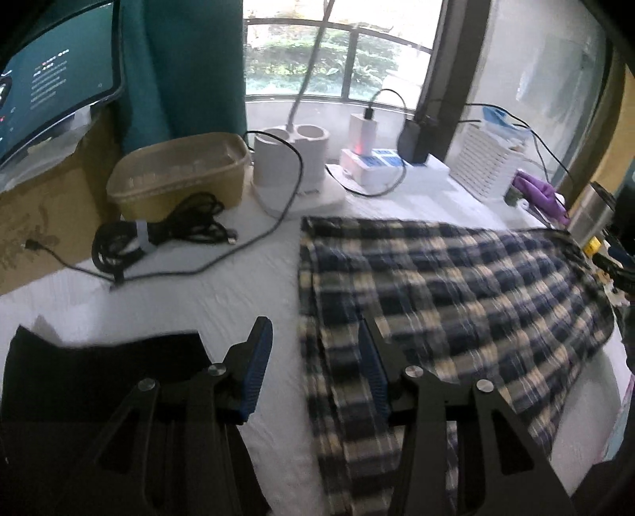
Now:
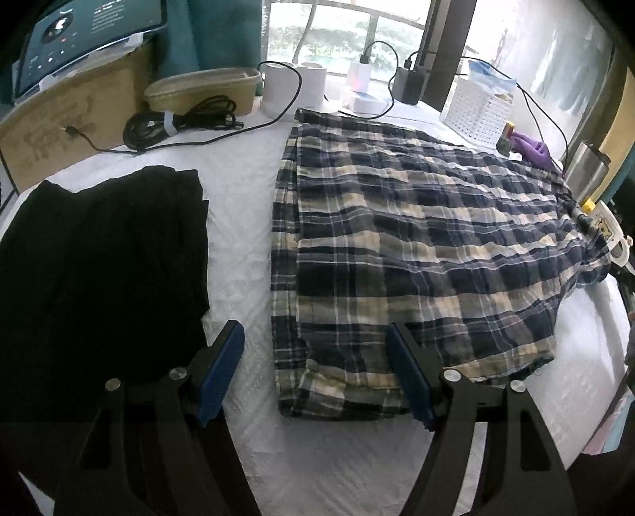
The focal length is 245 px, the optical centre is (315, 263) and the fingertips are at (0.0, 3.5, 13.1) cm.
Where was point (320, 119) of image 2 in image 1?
[334, 229]
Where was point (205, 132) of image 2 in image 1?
[192, 251]
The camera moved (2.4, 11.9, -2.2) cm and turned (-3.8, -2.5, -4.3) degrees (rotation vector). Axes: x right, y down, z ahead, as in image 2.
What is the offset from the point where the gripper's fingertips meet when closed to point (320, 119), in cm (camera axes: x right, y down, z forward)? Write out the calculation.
In image 1: (334, 229)
Lens distortion: too large to triangulate
Depth ≈ 24.3 cm
Right of the camera ≈ 0.6 cm
Down from the camera ≈ -16.3 cm
From the fingertips = (right, down, depth) - fingertips = (0.6, -16.3, 24.3) - (0.0, 3.5, 13.1) = (0.6, -19.8, 11.2) cm
Between the fingers? no
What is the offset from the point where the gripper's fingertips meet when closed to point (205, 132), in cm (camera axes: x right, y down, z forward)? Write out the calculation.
In image 1: (192, 251)
Lens distortion: too large to triangulate
Depth ≈ 23.9 cm
Right of the camera ≈ -13.1 cm
Down from the camera ≈ -15.5 cm
From the fingertips = (right, down, depth) - fingertips = (-13.1, -15.5, 23.9) - (0.0, 3.5, 13.1) = (-13.1, -19.0, 10.8) cm
Between the fingers? no
